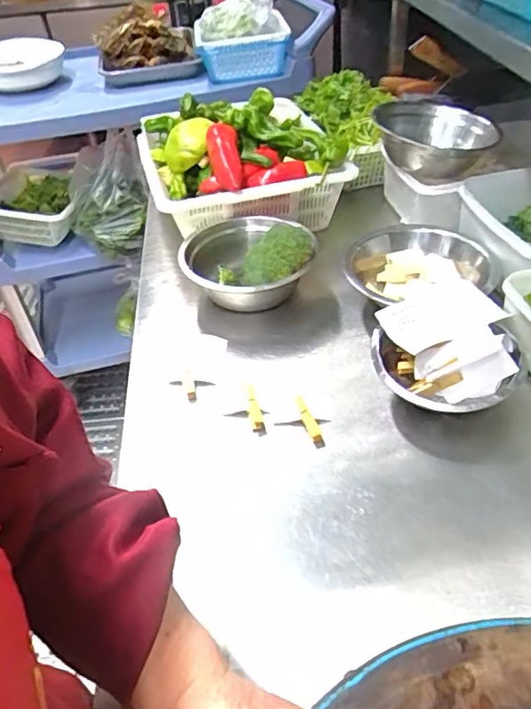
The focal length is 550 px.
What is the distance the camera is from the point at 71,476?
31.2cm

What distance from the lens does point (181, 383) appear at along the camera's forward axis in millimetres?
627

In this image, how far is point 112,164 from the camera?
4.504 feet

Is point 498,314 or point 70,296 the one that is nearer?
point 498,314

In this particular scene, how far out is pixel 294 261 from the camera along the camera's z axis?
681mm

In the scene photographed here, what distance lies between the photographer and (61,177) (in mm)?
1541

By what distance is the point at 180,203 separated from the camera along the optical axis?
0.75m

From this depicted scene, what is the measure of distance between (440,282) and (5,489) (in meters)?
0.57

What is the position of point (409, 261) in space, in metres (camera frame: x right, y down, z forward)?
(0.191, -0.123, 0.730)

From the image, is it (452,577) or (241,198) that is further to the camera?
(241,198)

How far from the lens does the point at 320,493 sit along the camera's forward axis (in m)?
0.51

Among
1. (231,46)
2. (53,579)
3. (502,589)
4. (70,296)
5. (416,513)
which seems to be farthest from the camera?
(70,296)

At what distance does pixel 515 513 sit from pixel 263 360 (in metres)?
0.31

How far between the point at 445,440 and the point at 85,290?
1.45m

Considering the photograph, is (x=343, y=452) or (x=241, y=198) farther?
(x=241, y=198)

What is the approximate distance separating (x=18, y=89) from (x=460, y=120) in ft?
3.65

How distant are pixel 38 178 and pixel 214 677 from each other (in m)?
1.57

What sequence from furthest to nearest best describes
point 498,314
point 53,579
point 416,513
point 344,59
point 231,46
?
point 344,59 > point 231,46 > point 498,314 > point 416,513 > point 53,579

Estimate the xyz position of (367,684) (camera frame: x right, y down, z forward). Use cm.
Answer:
(6.3, 20.4, 34.0)

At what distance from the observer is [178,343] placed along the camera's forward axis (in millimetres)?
684

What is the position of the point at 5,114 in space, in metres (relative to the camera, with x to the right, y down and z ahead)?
(-0.630, -0.583, 1.335)

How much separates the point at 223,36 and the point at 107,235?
552 mm

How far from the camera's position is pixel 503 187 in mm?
765
